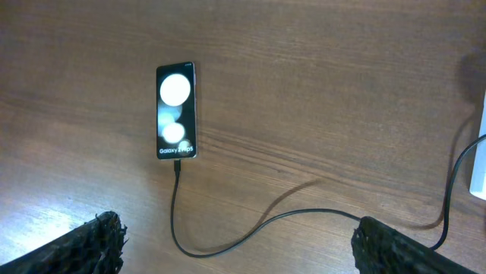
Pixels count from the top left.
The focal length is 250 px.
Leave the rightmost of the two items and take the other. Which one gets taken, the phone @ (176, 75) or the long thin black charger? The phone
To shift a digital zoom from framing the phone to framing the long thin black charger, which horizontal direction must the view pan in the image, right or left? Right
